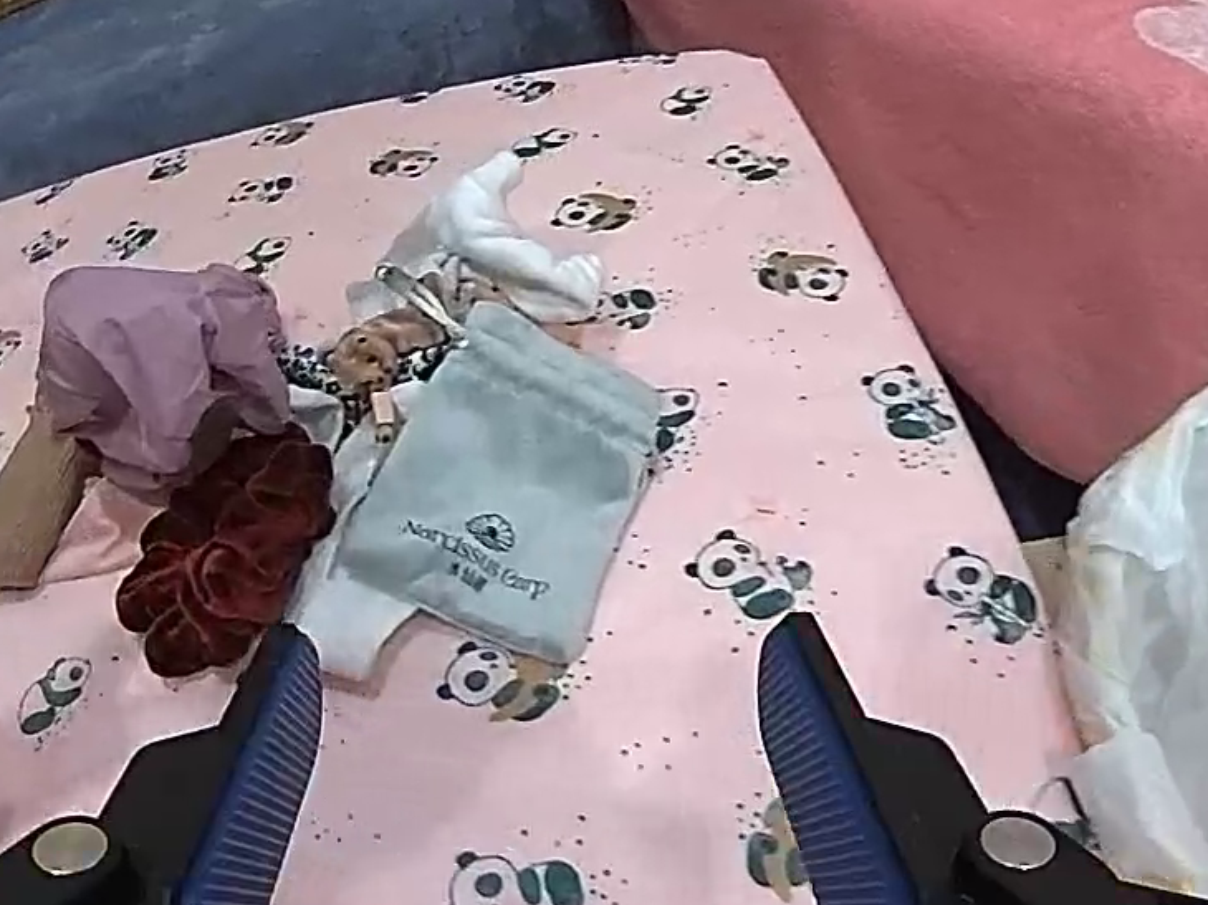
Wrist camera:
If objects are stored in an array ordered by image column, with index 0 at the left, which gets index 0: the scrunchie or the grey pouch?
The scrunchie
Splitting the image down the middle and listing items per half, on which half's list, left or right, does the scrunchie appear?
Left
